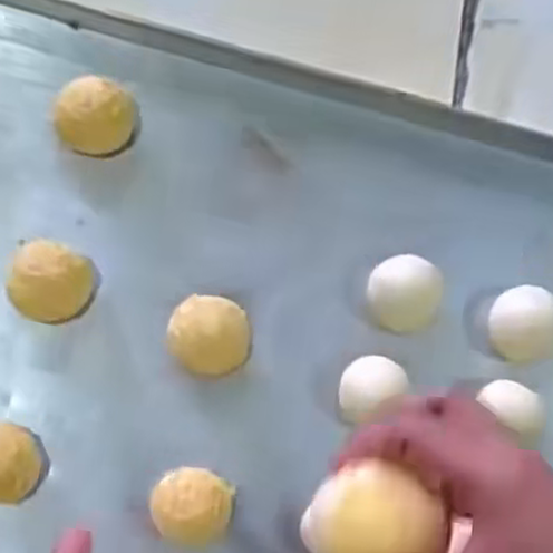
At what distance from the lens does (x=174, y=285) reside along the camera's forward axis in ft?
2.207

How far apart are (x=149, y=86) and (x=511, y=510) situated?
0.478 metres

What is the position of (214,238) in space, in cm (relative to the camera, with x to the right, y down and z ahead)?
(-5.0, -3.0, 67.8)

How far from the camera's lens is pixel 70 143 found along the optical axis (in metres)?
0.659

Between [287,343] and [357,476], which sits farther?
[287,343]

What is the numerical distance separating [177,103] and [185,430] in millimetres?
259

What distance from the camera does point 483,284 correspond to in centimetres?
72.5

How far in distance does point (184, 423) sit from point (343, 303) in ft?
0.535

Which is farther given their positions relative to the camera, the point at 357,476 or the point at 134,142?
the point at 134,142

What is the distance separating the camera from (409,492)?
349 mm

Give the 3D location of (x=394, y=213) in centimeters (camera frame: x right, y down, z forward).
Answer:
(9.3, -4.8, 69.8)

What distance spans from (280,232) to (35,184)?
199mm

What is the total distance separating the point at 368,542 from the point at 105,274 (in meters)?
0.386

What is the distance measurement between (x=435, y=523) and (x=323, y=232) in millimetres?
371

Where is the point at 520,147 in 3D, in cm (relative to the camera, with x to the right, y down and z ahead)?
(19.4, -10.0, 72.3)

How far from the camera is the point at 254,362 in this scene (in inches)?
26.87

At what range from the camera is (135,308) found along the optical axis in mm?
666

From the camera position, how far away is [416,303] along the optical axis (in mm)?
704

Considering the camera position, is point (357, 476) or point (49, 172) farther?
point (49, 172)

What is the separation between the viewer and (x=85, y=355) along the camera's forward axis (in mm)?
656

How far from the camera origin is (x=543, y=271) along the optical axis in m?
0.756
